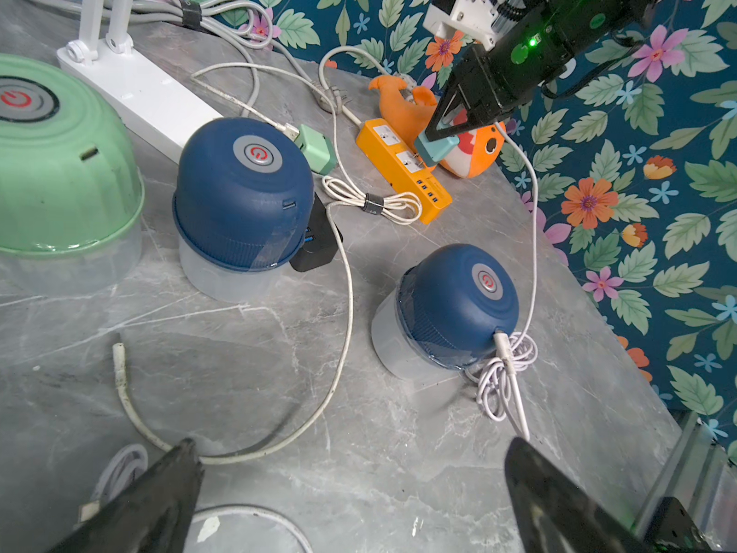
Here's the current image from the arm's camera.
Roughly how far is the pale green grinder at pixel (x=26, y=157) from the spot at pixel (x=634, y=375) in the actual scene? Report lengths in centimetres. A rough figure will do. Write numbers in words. seventy-one centimetres
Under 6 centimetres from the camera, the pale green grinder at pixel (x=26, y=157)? no
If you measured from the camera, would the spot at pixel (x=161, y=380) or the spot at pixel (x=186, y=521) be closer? the spot at pixel (x=186, y=521)
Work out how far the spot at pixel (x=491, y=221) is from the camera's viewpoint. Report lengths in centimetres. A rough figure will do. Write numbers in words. fifty-three centimetres
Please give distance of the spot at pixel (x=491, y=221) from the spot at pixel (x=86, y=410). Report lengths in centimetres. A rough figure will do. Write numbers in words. fifty-four centimetres
